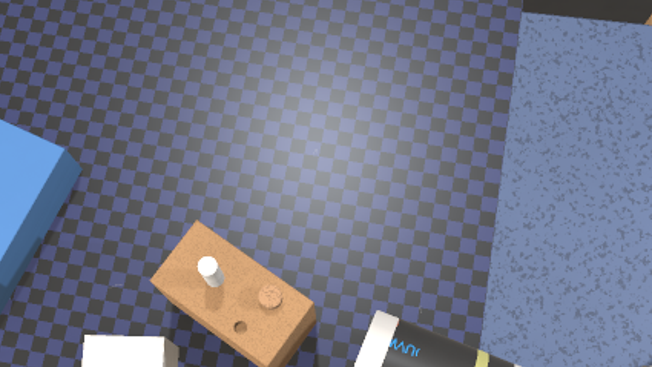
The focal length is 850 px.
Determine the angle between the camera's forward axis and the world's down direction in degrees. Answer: 19°
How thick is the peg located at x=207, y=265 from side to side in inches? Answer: 0.4 inches
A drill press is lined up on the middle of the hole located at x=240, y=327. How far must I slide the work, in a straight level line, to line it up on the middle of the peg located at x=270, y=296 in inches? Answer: 1.0 inches
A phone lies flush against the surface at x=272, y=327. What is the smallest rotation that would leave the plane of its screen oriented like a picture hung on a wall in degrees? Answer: 90°
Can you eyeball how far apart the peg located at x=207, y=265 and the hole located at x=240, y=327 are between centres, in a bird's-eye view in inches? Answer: 1.4 inches
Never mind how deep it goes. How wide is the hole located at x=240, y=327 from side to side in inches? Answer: 0.3 inches
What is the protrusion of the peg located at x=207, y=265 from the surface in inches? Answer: 1.3 inches
